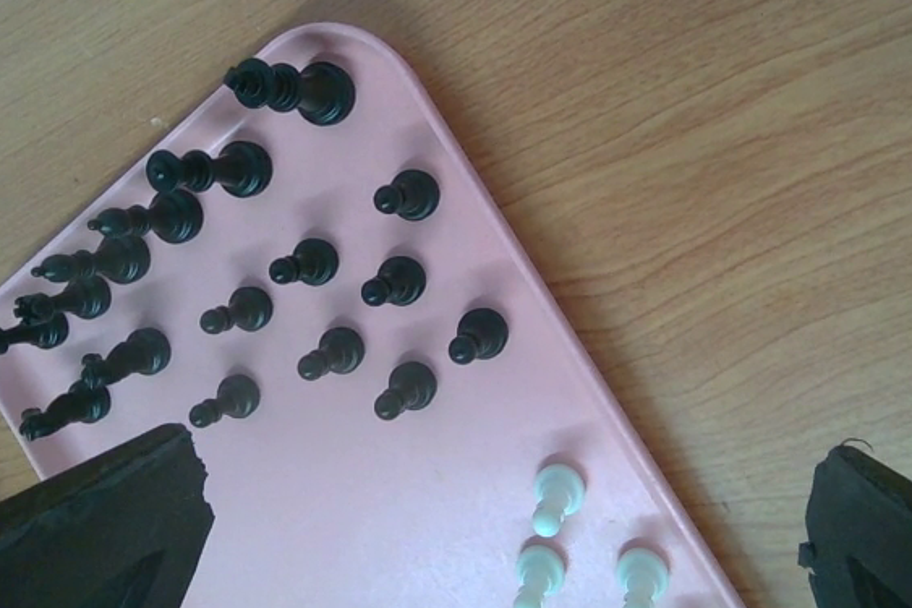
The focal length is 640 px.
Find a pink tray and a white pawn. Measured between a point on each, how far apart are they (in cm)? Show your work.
Pink tray: at (362, 526), depth ~ 22.3 cm
White pawn: at (559, 483), depth ~ 19.2 cm
Gap in the image plane ~ 7.2 cm
Depth gap = 22.3 - 19.2 = 3.1 cm
Distance = sqrt(gap in the image plane**2 + depth gap**2) = sqrt(7.2**2 + 3.1**2) = 7.8 cm
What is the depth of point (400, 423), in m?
0.21
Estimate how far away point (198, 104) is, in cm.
22.0
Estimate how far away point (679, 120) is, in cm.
17.5
